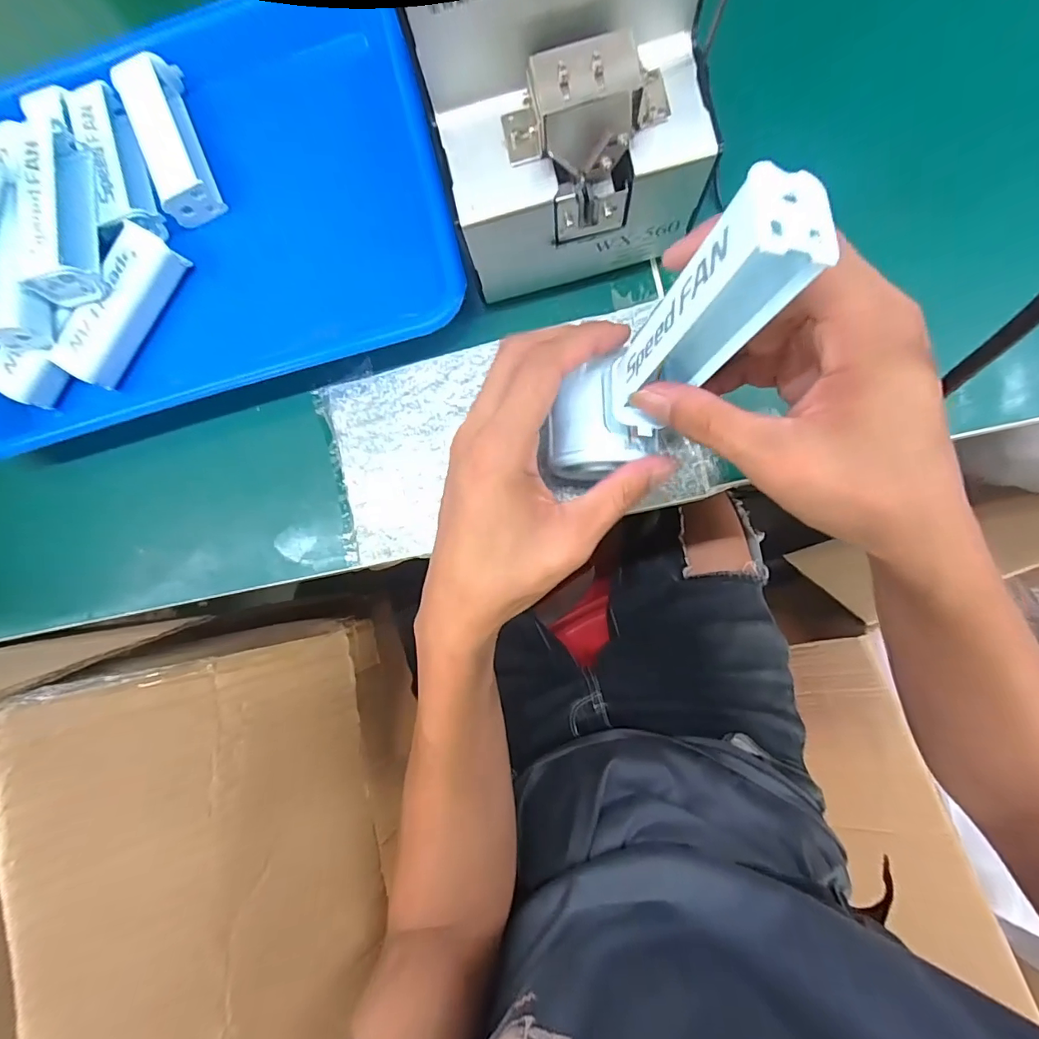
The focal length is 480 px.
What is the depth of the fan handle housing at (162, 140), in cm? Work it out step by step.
Opposite edges: (136, 54), (205, 224)
True size ~ 12.0 cm
Size in the image = sqrt((205 - 136)**2 + (224 - 54)**2) = 183 px
Depth = focal length * true size / size in the image = 480 * 12.0 / 183 = 31.5 cm
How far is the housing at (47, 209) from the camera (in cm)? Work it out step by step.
Opposite edges: (45, 120), (66, 308)
True size ~ 11.3 cm
Size in the image = sqrt((66 - 45)**2 + (308 - 120)**2) = 189 px
Depth = focal length * true size / size in the image = 480 * 11.3 / 189 = 28.7 cm
